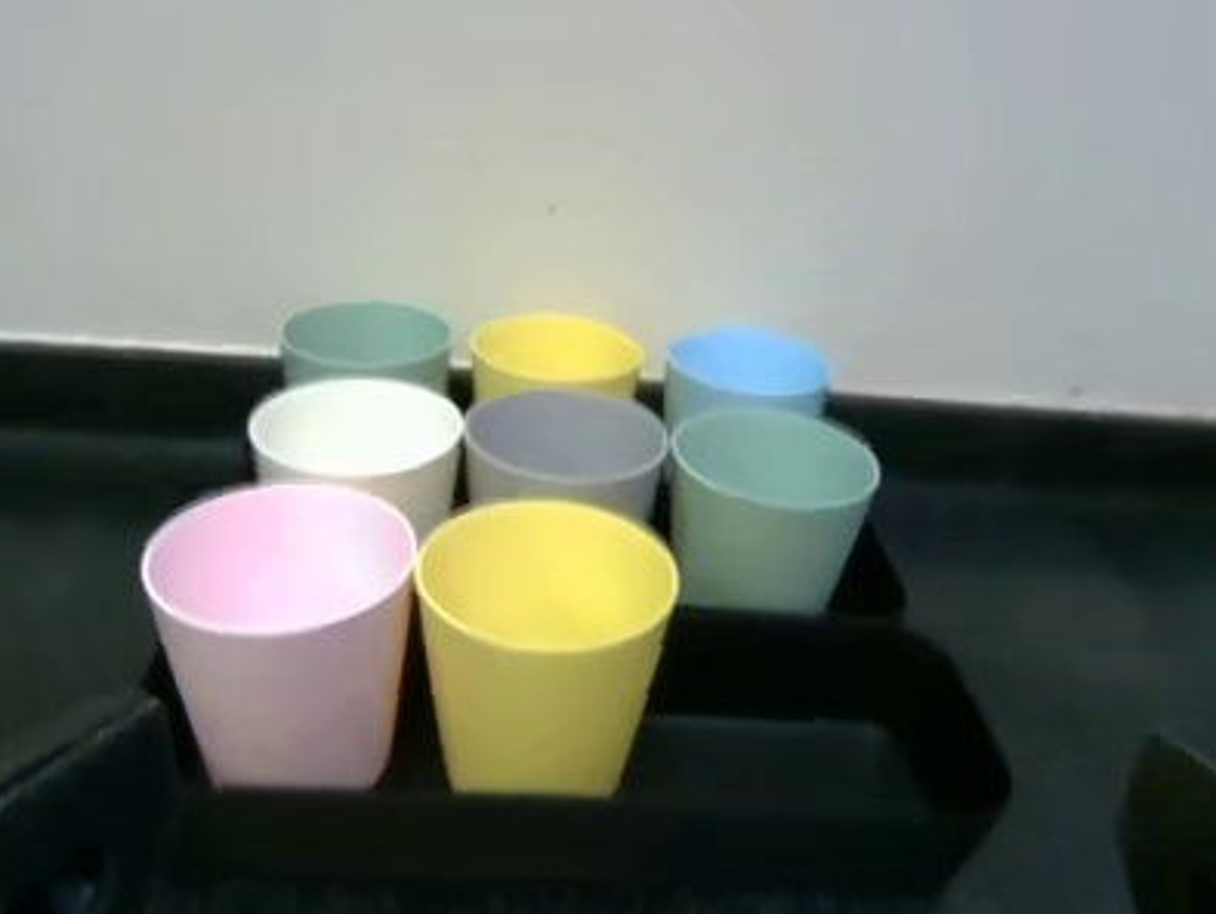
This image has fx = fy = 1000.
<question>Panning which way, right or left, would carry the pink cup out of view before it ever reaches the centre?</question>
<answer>right</answer>
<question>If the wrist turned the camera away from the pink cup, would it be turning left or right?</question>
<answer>right</answer>
